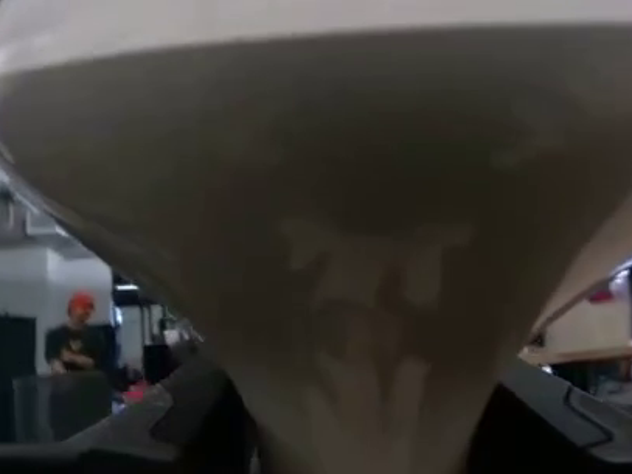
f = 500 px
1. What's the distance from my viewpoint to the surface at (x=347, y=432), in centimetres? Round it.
I'd estimate 7 cm.
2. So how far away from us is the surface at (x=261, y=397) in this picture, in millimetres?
Maybe 69 mm.
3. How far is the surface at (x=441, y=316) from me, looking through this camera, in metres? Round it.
Looks like 0.06 m.
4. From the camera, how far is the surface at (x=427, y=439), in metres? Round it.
0.07 m.
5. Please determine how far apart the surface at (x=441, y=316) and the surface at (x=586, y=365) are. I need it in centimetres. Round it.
It comes to 276 cm.
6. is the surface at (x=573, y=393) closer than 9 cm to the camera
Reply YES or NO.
YES
